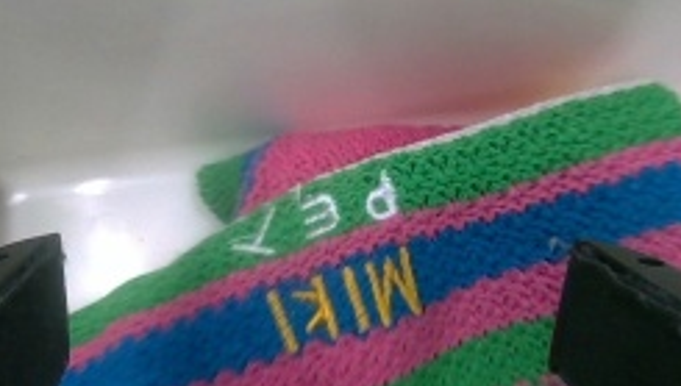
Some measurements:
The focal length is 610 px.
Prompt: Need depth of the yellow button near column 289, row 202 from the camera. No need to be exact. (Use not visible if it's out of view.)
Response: not visible

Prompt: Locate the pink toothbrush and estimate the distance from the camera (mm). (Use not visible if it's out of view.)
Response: not visible

Prompt: Give a pixel on the striped cloth, and its distance along the optical axis in mm. (Use not visible if it's out of view.)
Response: column 384, row 379, 127 mm

